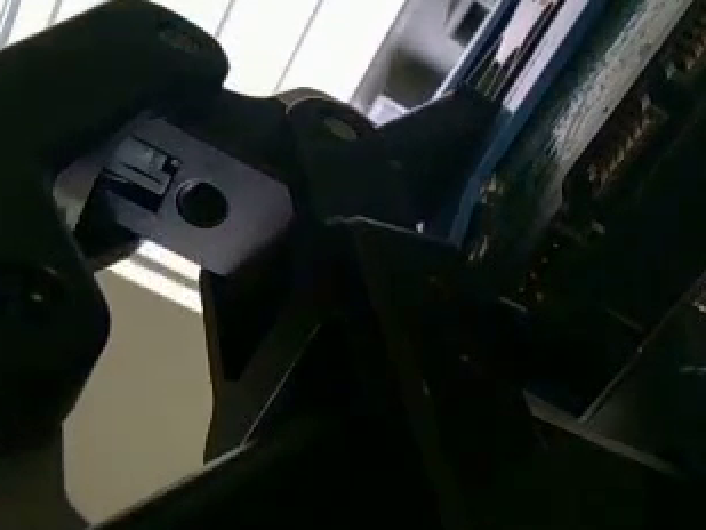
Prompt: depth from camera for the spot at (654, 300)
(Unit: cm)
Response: 11.0 centimetres

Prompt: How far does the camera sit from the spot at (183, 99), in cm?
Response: 10.8 centimetres

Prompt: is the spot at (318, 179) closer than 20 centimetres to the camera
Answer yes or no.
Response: Yes

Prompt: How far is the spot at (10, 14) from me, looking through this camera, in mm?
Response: 500 millimetres

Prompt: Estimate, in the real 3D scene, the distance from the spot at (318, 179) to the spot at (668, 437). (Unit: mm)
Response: 51 millimetres

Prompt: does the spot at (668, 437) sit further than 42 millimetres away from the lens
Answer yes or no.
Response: Yes

